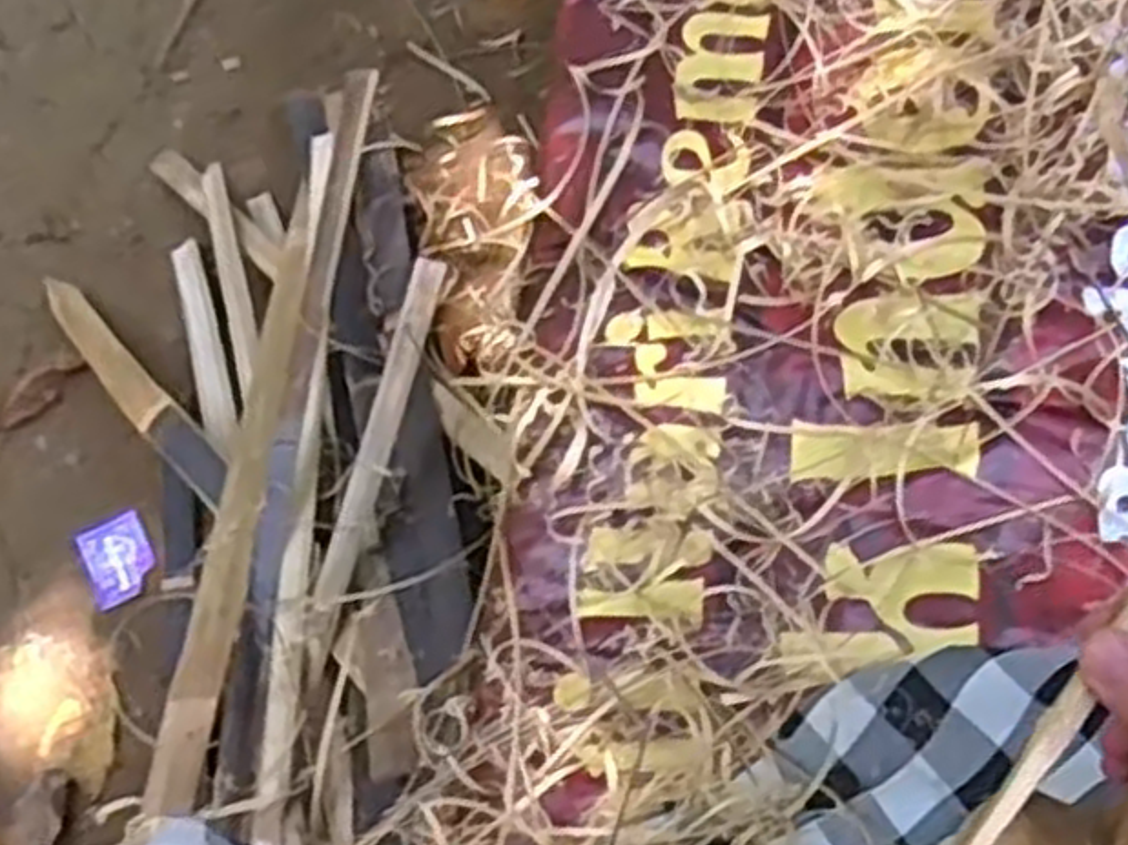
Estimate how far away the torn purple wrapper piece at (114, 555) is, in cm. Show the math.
Endpoints: (103, 521), (133, 600)
Actual span ≈ 7.8 cm
Span in the image = sqrt((133 - 103)^2 + (600 - 521)^2) = 85 px
Focal length ≈ 1250 px
Depth = focal length * actual span / span in the image = 1250 * 7.8 / 85 = 114.7 cm
